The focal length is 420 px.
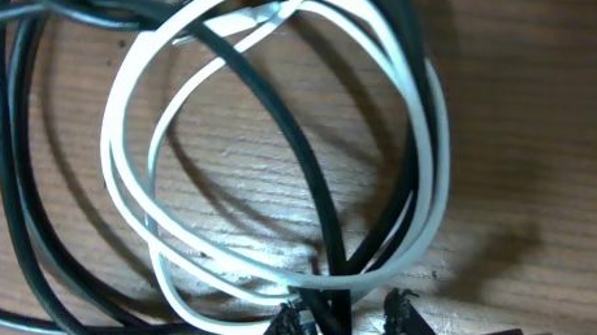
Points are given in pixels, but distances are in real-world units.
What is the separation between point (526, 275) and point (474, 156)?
4.0 cm

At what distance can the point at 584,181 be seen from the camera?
113 mm

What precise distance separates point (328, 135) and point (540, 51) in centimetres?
6.4

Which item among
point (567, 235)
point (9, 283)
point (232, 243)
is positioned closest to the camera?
point (567, 235)

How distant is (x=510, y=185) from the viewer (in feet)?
0.387

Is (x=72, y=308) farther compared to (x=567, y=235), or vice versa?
(x=72, y=308)

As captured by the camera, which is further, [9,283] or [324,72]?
[9,283]

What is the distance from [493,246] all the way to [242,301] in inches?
3.26

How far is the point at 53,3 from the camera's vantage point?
0.120m

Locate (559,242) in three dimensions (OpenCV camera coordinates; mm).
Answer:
(76, 22, 116)

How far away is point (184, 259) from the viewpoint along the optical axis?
131mm

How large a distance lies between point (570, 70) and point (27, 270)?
17.8 centimetres

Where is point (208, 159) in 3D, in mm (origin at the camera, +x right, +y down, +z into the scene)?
(-28, -2, 139)

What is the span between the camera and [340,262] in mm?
109

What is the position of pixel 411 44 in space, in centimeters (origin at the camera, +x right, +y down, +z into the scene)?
(2.8, -3.1, 10.5)

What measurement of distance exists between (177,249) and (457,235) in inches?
3.57

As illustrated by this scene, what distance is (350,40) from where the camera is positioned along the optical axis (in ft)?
0.408

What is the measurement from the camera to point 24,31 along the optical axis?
0.468ft

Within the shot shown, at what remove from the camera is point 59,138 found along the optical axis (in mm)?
151

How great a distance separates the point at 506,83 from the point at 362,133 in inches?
1.69

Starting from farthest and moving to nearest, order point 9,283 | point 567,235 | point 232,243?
point 9,283
point 232,243
point 567,235

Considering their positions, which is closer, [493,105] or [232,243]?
[493,105]

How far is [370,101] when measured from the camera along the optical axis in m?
0.125
